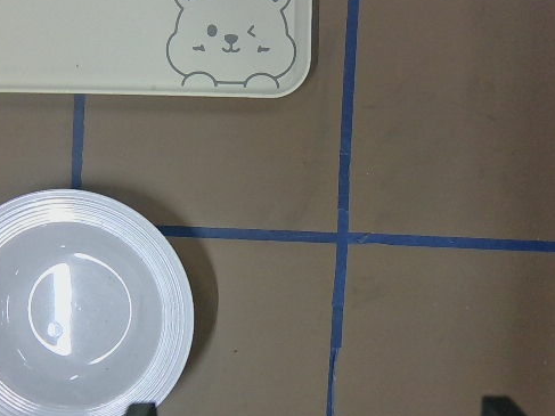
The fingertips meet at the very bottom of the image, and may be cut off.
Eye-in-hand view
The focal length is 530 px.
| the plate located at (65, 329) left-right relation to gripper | left |
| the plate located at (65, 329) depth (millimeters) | 486 |
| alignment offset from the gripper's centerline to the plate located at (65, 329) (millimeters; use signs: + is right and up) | -207, -79 |
